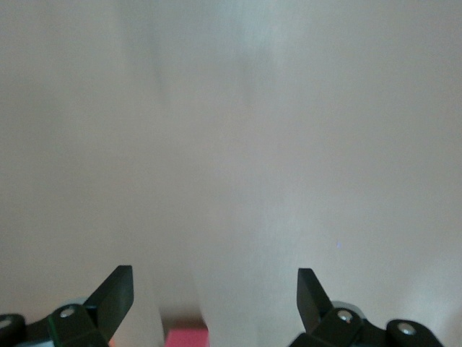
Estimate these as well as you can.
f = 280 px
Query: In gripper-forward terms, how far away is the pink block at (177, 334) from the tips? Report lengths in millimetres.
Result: Approx. 233 millimetres.
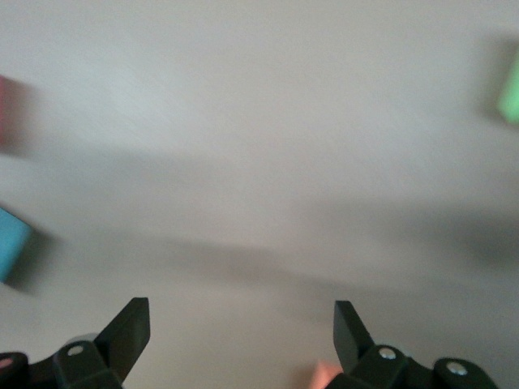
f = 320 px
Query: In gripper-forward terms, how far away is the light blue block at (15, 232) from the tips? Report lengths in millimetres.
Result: Approx. 98 millimetres.
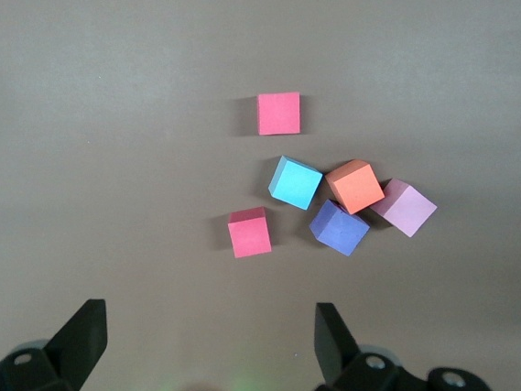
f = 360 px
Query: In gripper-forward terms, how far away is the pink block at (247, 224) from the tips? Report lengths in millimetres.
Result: Approx. 392 millimetres.
